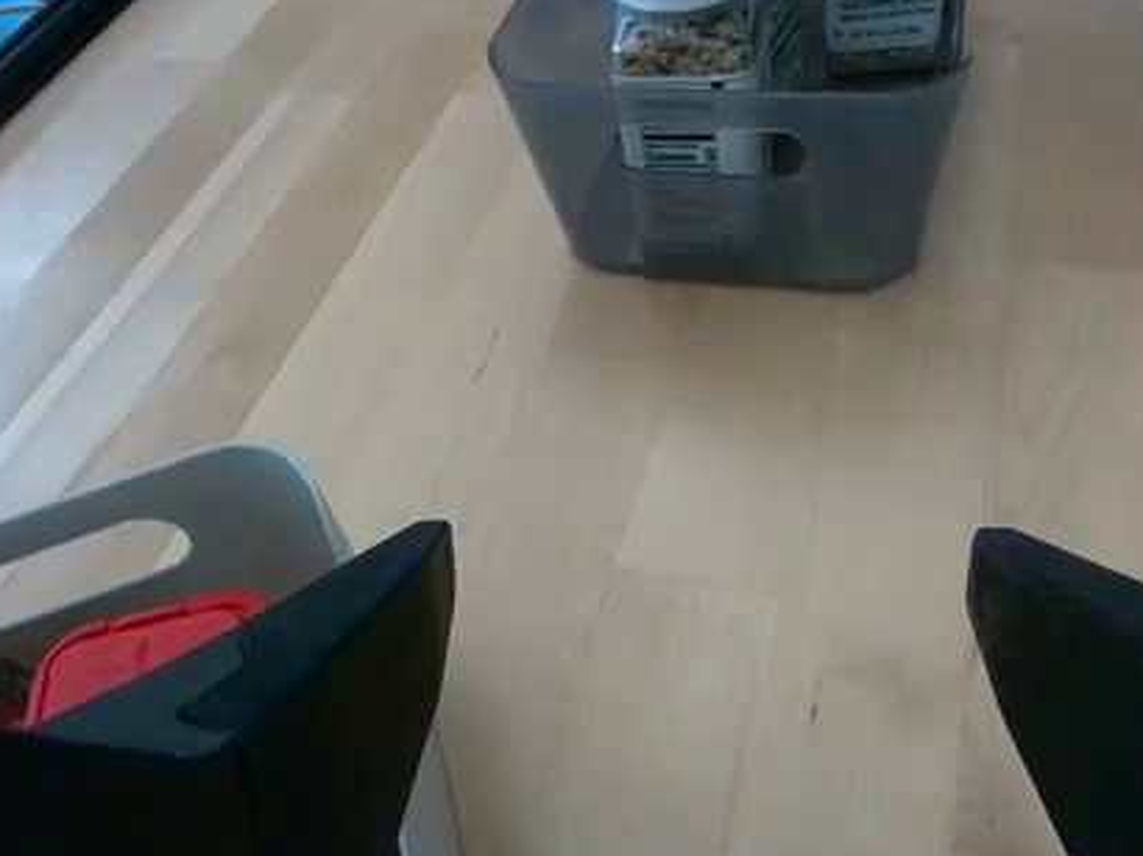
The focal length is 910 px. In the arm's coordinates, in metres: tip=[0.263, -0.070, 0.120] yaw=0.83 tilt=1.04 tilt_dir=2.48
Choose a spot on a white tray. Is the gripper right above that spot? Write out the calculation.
White tray: pixel (126, 556)
Where the gripper would land: (724, 843)
Offset right in the picture ≈ -0.180 m
Offset up in the picture ≈ 0.089 m
Picture right, in the arm's axes = (cos(yaw), sin(yaw)) = (cos(0.83), sin(0.83)) = (0.675, 0.738)
Picture up, in the arm's axes = (-sin(yaw), cos(yaw)) = (-0.738, 0.675)
Move = offset right × picture right + offset up × picture up = -0.180 × (0.675, 0.738) + 0.089 × (-0.738, 0.675) = (-0.187, -0.073) m
New position = tip + move = (0.263, -0.070) + (-0.187, -0.073) = (0.076, -0.143) m
Length of the move = √((-0.187)² + (-0.073)²) = 0.201 m
Lined up (within 0.02 m)? 0.201 ≥ 0.02, so no
